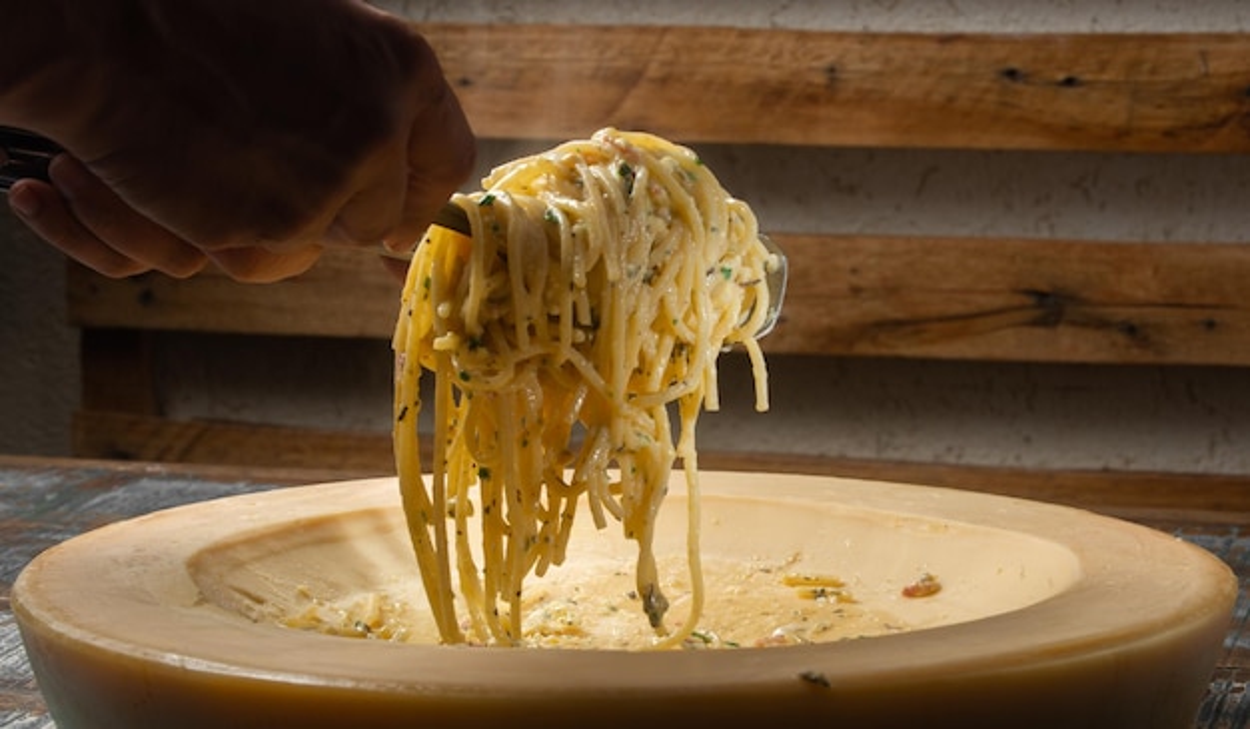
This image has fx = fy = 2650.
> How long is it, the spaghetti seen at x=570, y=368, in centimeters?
The maximum extent of the spaghetti seen at x=570, y=368 is roughly 19.5 cm.
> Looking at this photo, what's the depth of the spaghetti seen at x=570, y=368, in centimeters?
The distance between the lens and the spaghetti seen at x=570, y=368 is 95.0 cm.
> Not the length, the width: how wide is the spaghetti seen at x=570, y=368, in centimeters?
The estimated width of the spaghetti seen at x=570, y=368 is 13.7 cm.
